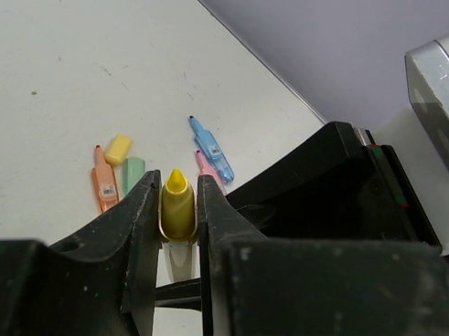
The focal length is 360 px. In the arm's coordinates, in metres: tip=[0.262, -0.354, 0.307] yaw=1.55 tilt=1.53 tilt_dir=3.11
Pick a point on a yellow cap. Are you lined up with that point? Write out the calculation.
Yellow cap: at (177, 182)
Going straight down, the gripper lands at: (87, 314)
Error right in the image: about -0.009 m (measured in the arm's xy plane; from this camera angle, the point appears right of the landing spot)
Error up in the image: about -0.014 m (measured in the arm's xy plane; from this camera angle, the point appears above the landing spot)
Image right, in the arm's axes = (cos(yaw), sin(yaw)) = (cos(1.55), sin(1.55)) = (0.021, 1.000)
Image up, in the arm's axes = (-sin(yaw), cos(yaw)) = (-1.000, 0.021)
Move = error right * image right + error up * image up = -0.009 * (0.021, 1.000) + (-0.014) * (-1.000, 0.021) = (0.014, -0.009) m
Goal = tip + move = (0.262, -0.354) + (0.014, -0.009) = (0.276, -0.363) m
Distance to move = sqrt(0.014^2 + (-0.009)^2) = 0.017 m
Lined up (within 0.02 m)? 0.017 < 0.02, so yes
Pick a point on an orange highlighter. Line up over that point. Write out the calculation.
Orange highlighter: at (102, 174)
Going straight down, the gripper lands at: (87, 314)
Error right in the image: about -0.012 m (measured in the arm's xy plane; from this camera angle, the point appears right of the landing spot)
Error up in the image: about 0.154 m
Image right, in the arm's axes = (cos(yaw), sin(yaw)) = (cos(1.55), sin(1.55)) = (0.021, 1.000)
Image up, in the arm's axes = (-sin(yaw), cos(yaw)) = (-1.000, 0.021)
Move = error right * image right + error up * image up = -0.012 * (0.021, 1.000) + 0.154 * (-1.000, 0.021) = (-0.154, -0.009) m
Goal = tip + move = (0.262, -0.354) + (-0.154, -0.009) = (0.108, -0.363) m
Distance to move = sqrt((-0.154)^2 + (-0.009)^2) = 0.154 m
Lined up already (within 0.02 m)? 0.154 >= 0.02, so no
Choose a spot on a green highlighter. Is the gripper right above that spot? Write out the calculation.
Green highlighter: at (133, 166)
Going straight down, the gripper lands at: (87, 314)
Error right in the image: about 0.023 m
Error up in the image: about 0.174 m
Image right, in the arm's axes = (cos(yaw), sin(yaw)) = (cos(1.55), sin(1.55)) = (0.021, 1.000)
Image up, in the arm's axes = (-sin(yaw), cos(yaw)) = (-1.000, 0.021)
Move = error right * image right + error up * image up = 0.023 * (0.021, 1.000) + 0.174 * (-1.000, 0.021) = (-0.174, 0.027) m
Goal = tip + move = (0.262, -0.354) + (-0.174, 0.027) = (0.088, -0.327) m
Distance to move = sqrt((-0.174)^2 + 0.027^2) = 0.176 m
Lined up (within 0.02 m)? 0.176 >= 0.02, so no
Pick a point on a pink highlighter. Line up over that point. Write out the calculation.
Pink highlighter: at (202, 162)
Going straight down, the gripper lands at: (87, 314)
Error right in the image: about 0.119 m
Error up in the image: about 0.205 m
Image right, in the arm's axes = (cos(yaw), sin(yaw)) = (cos(1.55), sin(1.55)) = (0.021, 1.000)
Image up, in the arm's axes = (-sin(yaw), cos(yaw)) = (-1.000, 0.021)
Move = error right * image right + error up * image up = 0.119 * (0.021, 1.000) + 0.205 * (-1.000, 0.021) = (-0.203, 0.123) m
Goal = tip + move = (0.262, -0.354) + (-0.203, 0.123) = (0.059, -0.231) m
Distance to move = sqrt((-0.203)^2 + 0.123^2) = 0.237 m
Lined up already (within 0.02 m)? 0.237 >= 0.02, so no
